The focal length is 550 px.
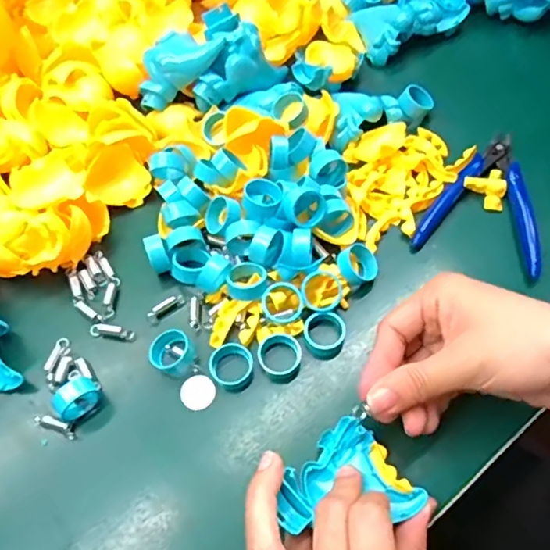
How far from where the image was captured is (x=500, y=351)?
264 mm

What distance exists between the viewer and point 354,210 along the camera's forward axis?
36.8cm

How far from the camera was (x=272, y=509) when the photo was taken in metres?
0.25

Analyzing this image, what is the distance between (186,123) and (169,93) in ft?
0.09

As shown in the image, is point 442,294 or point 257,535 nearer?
point 257,535

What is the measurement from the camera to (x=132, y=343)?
344 mm

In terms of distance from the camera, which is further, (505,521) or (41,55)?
(41,55)

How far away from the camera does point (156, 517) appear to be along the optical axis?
29.5 cm

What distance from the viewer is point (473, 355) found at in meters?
0.27

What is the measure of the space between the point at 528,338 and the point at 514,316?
0.01m

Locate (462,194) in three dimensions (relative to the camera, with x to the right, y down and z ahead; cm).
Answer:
(13.2, -5.7, 38.5)

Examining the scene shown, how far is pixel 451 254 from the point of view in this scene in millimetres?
366

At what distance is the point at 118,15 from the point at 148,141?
136 mm

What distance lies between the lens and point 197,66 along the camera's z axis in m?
0.40

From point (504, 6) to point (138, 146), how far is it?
323mm

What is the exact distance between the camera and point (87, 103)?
16.13 inches

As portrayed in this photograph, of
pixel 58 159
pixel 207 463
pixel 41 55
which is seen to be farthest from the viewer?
pixel 41 55

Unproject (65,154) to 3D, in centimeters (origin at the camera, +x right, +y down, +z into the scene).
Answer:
(-14.3, -8.2, 37.2)

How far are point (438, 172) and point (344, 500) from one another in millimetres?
236

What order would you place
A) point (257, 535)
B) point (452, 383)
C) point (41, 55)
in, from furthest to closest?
point (41, 55), point (452, 383), point (257, 535)

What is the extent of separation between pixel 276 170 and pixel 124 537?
24.1cm

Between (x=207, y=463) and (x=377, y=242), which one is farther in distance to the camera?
(x=377, y=242)

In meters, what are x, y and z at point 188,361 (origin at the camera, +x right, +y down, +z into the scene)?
(-0.052, 0.052, 0.328)
